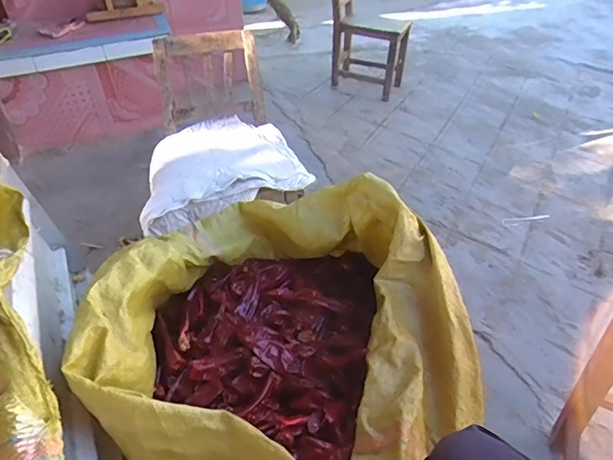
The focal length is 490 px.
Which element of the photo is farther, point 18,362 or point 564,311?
point 564,311

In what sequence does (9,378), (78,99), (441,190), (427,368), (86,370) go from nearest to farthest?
(9,378), (86,370), (427,368), (441,190), (78,99)

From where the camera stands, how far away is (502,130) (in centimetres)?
205.0

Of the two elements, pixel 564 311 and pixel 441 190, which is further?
pixel 441 190

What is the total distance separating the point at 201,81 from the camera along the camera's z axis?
130.6cm

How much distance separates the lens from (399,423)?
656 mm

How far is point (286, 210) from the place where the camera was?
933 mm

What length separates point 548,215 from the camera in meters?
1.654

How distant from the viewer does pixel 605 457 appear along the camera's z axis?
966 mm

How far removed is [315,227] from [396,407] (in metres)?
0.369

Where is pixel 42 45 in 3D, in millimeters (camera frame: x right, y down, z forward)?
(-953, -667, 1777)

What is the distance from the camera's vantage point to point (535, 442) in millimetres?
1003

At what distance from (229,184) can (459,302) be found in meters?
0.604

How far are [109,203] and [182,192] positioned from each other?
0.667 meters

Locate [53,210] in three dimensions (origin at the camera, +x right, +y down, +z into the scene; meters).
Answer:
(-0.883, -0.069, 1.716)

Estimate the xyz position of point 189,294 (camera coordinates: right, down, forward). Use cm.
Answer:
(-22.3, 12.2, 93.3)

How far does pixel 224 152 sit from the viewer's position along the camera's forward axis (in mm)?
1260

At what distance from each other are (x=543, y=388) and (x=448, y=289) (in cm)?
50.5

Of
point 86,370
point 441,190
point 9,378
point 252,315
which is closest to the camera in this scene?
point 9,378

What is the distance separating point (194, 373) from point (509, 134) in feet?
5.663

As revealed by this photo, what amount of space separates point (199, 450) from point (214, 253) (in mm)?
380

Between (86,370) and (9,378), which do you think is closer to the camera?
(9,378)

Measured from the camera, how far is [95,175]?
1.767m
